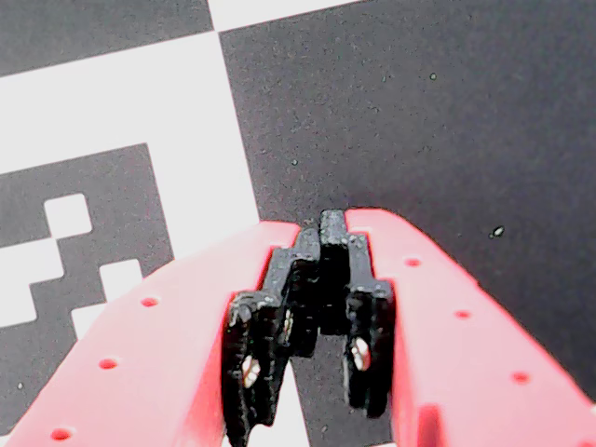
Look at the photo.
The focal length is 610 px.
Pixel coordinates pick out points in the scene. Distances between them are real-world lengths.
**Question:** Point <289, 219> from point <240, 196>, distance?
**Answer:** 0.008 m

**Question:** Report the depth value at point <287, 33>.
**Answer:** 0.092 m

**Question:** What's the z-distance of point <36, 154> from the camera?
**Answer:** 0.094 m

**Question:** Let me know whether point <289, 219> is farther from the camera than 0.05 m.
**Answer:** Yep

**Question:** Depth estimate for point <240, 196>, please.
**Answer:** 0.094 m

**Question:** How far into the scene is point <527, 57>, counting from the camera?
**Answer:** 0.091 m

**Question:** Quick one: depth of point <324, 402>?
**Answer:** 0.099 m

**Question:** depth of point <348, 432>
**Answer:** 0.099 m

